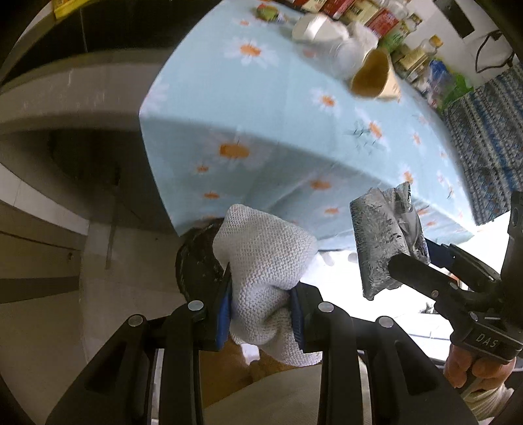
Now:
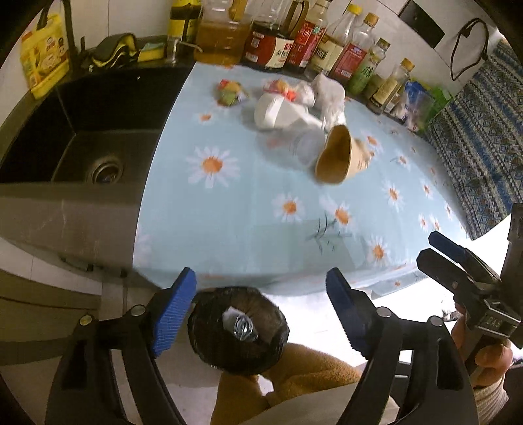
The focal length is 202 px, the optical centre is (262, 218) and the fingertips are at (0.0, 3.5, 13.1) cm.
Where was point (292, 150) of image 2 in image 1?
[329, 63]
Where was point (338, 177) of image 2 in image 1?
[374, 91]
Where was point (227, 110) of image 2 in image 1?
[265, 24]
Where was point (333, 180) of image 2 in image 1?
[368, 94]
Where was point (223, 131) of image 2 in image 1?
[261, 33]
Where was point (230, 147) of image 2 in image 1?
[269, 44]
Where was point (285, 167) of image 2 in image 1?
[321, 72]
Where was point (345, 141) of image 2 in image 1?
[383, 63]
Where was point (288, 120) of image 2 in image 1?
[328, 36]
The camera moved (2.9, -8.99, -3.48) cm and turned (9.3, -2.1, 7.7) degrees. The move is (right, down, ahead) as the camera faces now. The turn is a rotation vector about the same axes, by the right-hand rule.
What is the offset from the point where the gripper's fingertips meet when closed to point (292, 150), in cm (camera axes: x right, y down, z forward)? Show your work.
In image 1: (329, 63)
Lens distortion: too large to triangulate
Depth by eye ≈ 25.3 cm
Right of the camera ≈ 3.9 cm
Down from the camera ≈ -8.9 cm
From the fingertips = (right, down, depth) - fingertips = (3.9, -8.9, 25.3) - (0.0, 3.5, 13.1) = (3.9, -12.4, 12.2) cm
If I closed now, would that point be between the fingertips? no
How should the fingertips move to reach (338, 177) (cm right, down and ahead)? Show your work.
In image 1: (374, 91)
Lens distortion: too large to triangulate
Depth by eye ≈ 24.1 cm
Right of the camera ≈ 9.6 cm
Down from the camera ≈ -5.2 cm
From the fingertips = (right, down, depth) - fingertips = (9.6, -5.2, 24.1) - (0.0, 3.5, 13.1) = (9.6, -8.7, 11.0) cm
If I closed now, would that point be between the fingertips? no
